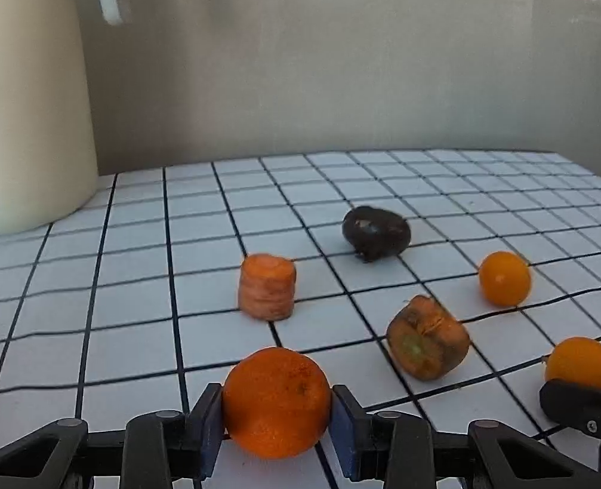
Which is more close to camera, the point at column 120, row 310 or the dark fruit near column 376, row 232? -> The point at column 120, row 310.
Which is more close to camera, the brown chunk near column 425, row 344 or the jug near column 12, row 73? -> The brown chunk.
Which is more close to camera, the big orange near column 277, row 402 or the point at column 462, row 128? -> The big orange near column 277, row 402.
Which is more close to camera, the point at column 246, row 36 or the point at column 569, row 477? -> The point at column 569, row 477.
Which is more close to camera, the point at column 54, row 18 or the point at column 591, row 15? -> The point at column 54, row 18.
Roughly how far is the big orange near column 277, row 402 from the dark fruit near column 376, row 232 in the actual scene? No need to be exact. -> 157 millimetres.
What is the depth value of the point at column 587, row 144? No need to be exact. -> 618 millimetres.
how far is the brown chunk near column 425, row 344 from the point at column 246, row 36 in real life
No need to be exact. -> 371 millimetres.
